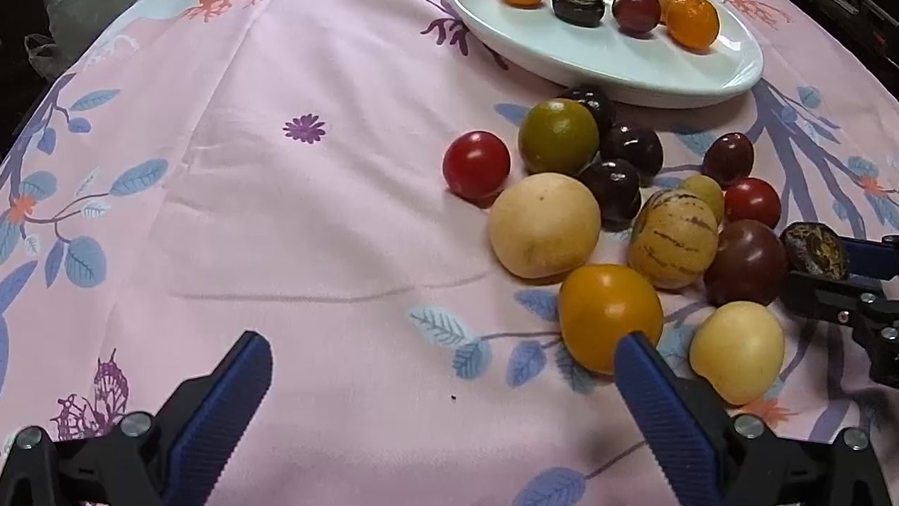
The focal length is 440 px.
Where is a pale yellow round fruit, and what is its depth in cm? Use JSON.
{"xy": [545, 223], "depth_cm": 15.9}
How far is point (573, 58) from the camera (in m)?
0.277
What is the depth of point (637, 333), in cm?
10.2
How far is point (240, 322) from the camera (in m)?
0.161
